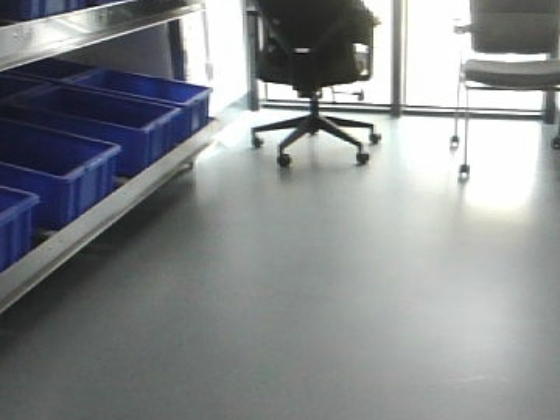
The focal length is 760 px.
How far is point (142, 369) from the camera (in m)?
1.840
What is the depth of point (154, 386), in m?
1.794
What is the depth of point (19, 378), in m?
1.844
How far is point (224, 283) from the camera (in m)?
2.311
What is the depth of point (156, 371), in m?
1.850
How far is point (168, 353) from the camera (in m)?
1.904
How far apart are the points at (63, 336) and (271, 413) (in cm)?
64.3
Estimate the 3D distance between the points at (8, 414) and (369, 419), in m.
0.793
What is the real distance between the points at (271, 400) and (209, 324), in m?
0.396
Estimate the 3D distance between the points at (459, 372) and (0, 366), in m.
1.120
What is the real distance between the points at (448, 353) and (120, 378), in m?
0.805
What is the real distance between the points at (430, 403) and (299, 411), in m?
0.291
